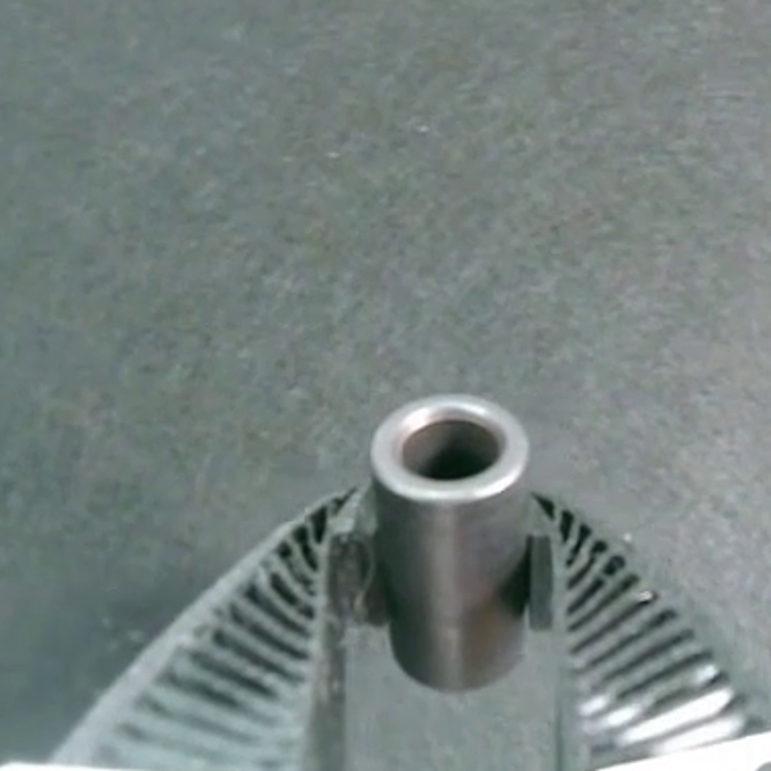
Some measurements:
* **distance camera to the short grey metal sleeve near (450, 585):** 11.5 cm
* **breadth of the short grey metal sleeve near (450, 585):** 1.9 cm
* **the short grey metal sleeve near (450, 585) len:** 4.2 cm
